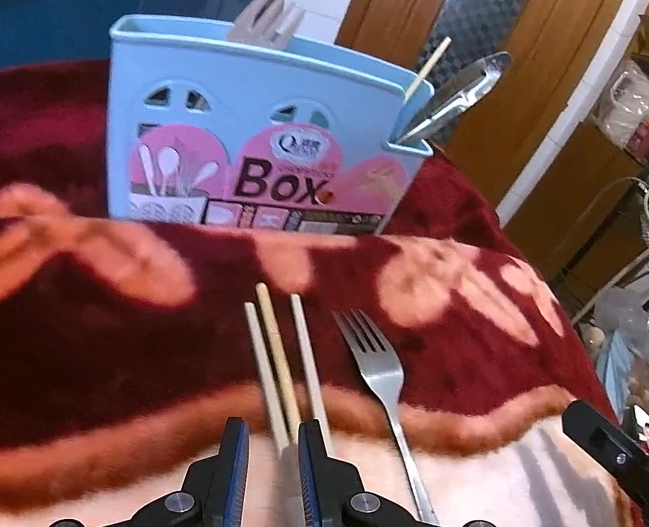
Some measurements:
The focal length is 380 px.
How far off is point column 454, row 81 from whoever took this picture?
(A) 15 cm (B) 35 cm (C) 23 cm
(C) 23 cm

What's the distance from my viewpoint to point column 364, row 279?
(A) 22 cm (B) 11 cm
(A) 22 cm

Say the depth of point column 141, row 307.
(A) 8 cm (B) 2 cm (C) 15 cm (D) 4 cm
(C) 15 cm

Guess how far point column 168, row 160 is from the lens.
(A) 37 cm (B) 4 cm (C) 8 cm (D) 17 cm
(D) 17 cm

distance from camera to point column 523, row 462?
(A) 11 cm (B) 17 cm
(B) 17 cm

